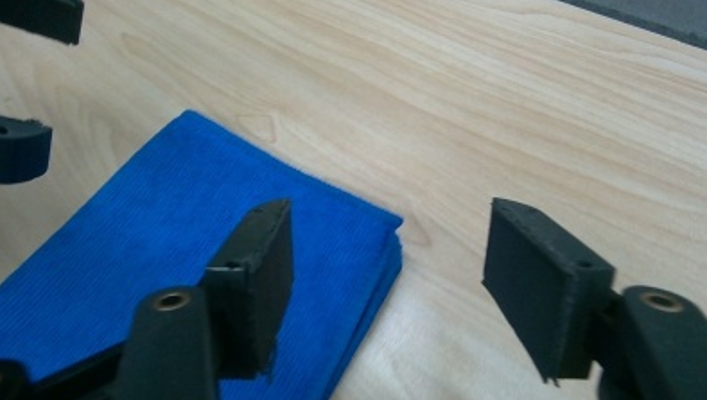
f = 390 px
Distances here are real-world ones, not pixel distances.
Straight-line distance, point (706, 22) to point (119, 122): 138.4 centimetres.
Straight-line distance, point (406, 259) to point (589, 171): 9.8 centimetres.
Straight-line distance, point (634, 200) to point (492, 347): 9.6 centimetres.
